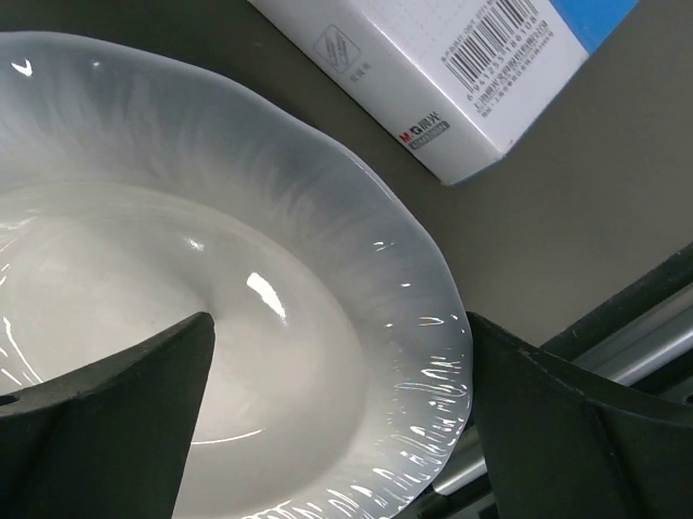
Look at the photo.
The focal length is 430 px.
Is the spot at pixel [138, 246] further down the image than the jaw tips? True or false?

False.

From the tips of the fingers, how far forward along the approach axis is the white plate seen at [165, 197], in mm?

Approximately 7 millimeters.

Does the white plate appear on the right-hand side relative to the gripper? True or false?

False.

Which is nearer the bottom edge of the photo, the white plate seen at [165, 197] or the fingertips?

The fingertips.

